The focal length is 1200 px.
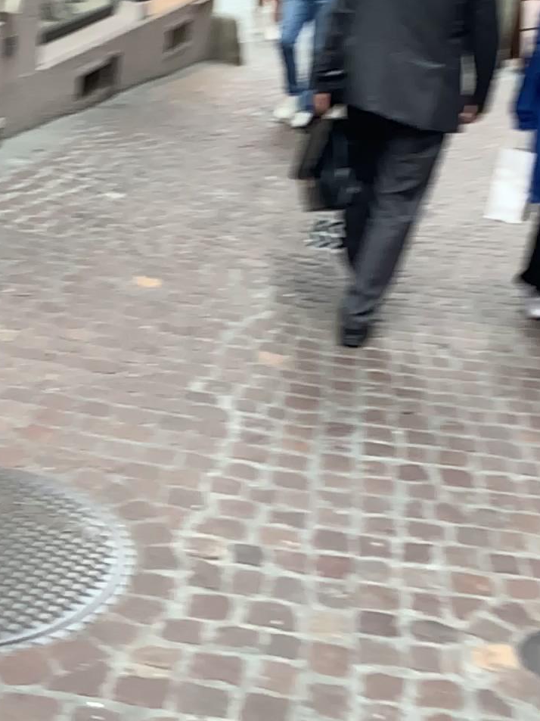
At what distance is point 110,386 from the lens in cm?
341

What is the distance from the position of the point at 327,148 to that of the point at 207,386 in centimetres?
94

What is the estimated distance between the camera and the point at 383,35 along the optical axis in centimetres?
373

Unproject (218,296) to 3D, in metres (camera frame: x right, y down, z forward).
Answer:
(-0.18, -0.23, 4.31)

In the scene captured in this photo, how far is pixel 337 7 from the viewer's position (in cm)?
383

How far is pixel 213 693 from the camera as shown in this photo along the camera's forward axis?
2.20m

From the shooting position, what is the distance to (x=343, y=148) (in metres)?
3.89

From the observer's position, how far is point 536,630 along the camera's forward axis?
2507 mm

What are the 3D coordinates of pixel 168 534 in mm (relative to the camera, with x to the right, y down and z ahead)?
(-223, 380, 2706)

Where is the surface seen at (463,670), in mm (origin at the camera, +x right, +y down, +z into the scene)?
(372, 594, 2348)

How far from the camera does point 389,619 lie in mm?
2487

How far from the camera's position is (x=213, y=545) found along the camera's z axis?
2.69m

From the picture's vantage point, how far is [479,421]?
354cm
